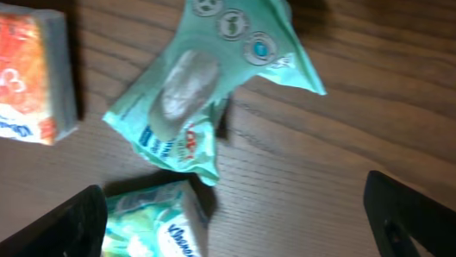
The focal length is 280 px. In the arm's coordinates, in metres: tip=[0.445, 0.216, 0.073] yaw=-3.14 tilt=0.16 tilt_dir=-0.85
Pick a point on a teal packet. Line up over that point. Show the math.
Teal packet: pixel (235, 42)
Going straight down, the gripper lands at: (241, 118)
Error right in the image ~ 0.000 m
Error up in the image ~ 0.050 m
Image right, in the arm's axes = (cos(yaw), sin(yaw)) = (cos(-3.14), sin(-3.14)) = (-1.000, -0.002)
Image up, in the arm's axes = (-sin(yaw), cos(yaw)) = (0.002, -1.000)
Move = error right * image right + error up * image up = 0.000 * (-1.000, -0.002) + 0.050 * (0.002, -1.000) = (0.000, -0.050) m
New position = tip + move = (0.445, 0.216) + (0.000, -0.050) = (0.445, 0.166) m
Length of the move = sqrt(0.000**2 + (-0.050)**2) = 0.050 m
Lined up already (within 0.02 m)? 0.050 >= 0.02, so no
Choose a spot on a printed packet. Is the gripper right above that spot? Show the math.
Printed packet: pixel (9, 37)
Going straight down, the gripper lands at: (241, 118)
Error right in the image ~ -0.111 m
Error up in the image ~ 0.050 m
Image right, in the arm's axes = (cos(yaw), sin(yaw)) = (cos(-3.14), sin(-3.14)) = (-1.000, -0.002)
Image up, in the arm's axes = (-sin(yaw), cos(yaw)) = (0.002, -1.000)
Move = error right * image right + error up * image up = -0.111 * (-1.000, -0.002) + 0.050 * (0.002, -1.000) = (0.111, -0.050) m
New position = tip + move = (0.445, 0.216) + (0.111, -0.050) = (0.556, 0.166) m
Length of the move = sqrt(0.111**2 + (-0.050)**2) = 0.122 m
Lined up (within 0.02 m)? 0.122 >= 0.02, so no
